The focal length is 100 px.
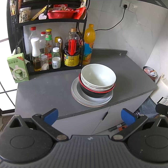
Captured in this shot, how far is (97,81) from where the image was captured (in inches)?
19.46

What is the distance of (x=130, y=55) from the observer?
1051 mm

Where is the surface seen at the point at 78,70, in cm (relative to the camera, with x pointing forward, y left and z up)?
(64.8, 3.6, 9.3)

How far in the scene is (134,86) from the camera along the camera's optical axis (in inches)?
24.04

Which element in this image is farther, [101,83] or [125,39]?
[125,39]

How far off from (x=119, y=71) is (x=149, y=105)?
1.979 feet

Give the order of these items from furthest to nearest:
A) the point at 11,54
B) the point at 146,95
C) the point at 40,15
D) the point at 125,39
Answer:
the point at 125,39
the point at 146,95
the point at 11,54
the point at 40,15

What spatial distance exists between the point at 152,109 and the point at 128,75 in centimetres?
56.1

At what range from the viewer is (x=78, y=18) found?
43.3 cm

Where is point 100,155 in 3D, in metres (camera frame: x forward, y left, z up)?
(0.042, -0.009, -0.040)

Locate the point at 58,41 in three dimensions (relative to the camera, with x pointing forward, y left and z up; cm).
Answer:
(52.5, 15.5, 25.5)

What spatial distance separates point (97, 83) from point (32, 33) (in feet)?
1.695

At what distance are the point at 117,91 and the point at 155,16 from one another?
3.546ft

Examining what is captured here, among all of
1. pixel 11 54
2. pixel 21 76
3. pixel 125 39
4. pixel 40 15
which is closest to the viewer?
pixel 40 15

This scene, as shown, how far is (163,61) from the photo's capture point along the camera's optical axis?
3.203 feet

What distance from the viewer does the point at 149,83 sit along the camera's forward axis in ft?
2.215

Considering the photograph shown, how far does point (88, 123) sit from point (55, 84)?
13.62 inches

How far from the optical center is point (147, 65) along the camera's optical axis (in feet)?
4.153

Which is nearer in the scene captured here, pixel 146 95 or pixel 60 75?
pixel 60 75

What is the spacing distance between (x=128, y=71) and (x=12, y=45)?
0.941 meters

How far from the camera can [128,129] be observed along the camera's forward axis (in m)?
0.066

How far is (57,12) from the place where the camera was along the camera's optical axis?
0.390 m

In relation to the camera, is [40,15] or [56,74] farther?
[56,74]
